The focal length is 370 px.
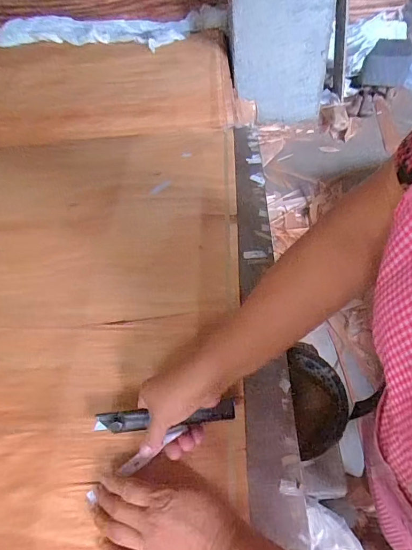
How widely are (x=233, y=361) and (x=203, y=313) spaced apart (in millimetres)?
153

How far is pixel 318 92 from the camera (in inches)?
96.77

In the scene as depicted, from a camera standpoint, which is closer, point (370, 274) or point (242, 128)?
point (370, 274)

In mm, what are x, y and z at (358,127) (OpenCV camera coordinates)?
(978, -942, 2378)

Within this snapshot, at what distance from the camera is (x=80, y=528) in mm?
367

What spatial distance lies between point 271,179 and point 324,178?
289mm

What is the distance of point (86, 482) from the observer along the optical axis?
39.1 cm

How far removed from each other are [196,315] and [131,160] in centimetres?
41.1

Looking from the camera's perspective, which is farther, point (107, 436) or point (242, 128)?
point (242, 128)

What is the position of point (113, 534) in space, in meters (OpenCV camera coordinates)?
(-0.086, 0.241, 0.345)

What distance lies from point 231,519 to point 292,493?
0.088 m

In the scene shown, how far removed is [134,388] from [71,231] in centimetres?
31.0

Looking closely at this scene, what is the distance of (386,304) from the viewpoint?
0.267m

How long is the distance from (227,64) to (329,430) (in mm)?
2013

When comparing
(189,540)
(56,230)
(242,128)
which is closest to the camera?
(189,540)

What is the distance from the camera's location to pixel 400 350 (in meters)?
0.252

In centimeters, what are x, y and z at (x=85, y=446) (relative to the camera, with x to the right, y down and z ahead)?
(-13.3, 18.9, 41.0)

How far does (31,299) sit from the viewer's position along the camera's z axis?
0.540 m

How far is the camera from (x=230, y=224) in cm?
62.5

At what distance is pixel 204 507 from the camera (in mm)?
337

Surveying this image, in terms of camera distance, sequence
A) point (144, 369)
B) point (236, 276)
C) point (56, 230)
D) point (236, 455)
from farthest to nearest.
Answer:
point (56, 230)
point (236, 276)
point (144, 369)
point (236, 455)

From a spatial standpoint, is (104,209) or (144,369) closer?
(144,369)

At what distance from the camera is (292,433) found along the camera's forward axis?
0.427 m
